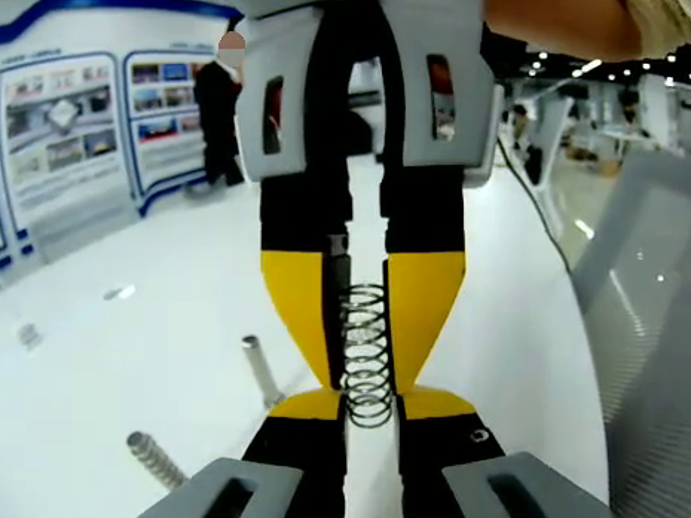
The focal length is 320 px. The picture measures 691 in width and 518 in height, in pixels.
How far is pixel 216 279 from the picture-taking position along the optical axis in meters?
0.409

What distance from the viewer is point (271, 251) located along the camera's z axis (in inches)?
3.52

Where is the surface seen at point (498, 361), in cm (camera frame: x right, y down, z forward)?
(11.0, 7.6, 20.2)

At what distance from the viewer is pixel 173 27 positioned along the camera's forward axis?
1727 millimetres

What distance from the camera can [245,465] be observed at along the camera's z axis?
0.063m

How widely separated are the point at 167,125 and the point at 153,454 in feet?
8.124

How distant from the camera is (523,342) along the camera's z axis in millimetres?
214

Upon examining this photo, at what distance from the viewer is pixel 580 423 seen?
5.17 inches

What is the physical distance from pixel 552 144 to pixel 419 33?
1.258 meters

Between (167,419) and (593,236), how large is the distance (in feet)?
1.392

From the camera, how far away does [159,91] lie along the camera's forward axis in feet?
5.944

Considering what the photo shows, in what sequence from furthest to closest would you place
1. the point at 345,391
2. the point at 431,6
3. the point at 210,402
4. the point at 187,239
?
the point at 187,239 > the point at 210,402 > the point at 345,391 > the point at 431,6

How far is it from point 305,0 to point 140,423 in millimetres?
273

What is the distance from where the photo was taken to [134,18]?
1.396 m

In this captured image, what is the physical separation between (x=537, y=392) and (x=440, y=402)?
132mm

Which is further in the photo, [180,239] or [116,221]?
[116,221]

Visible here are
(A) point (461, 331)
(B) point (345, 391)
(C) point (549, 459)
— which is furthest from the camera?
(A) point (461, 331)

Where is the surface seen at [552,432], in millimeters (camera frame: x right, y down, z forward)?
(118, 105, 135)

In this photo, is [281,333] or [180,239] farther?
[180,239]

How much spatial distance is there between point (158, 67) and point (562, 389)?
8.796ft

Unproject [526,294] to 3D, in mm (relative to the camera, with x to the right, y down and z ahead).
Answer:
(175, 37, 270)

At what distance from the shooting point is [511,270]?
31.6cm

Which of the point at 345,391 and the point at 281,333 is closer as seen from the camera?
the point at 345,391
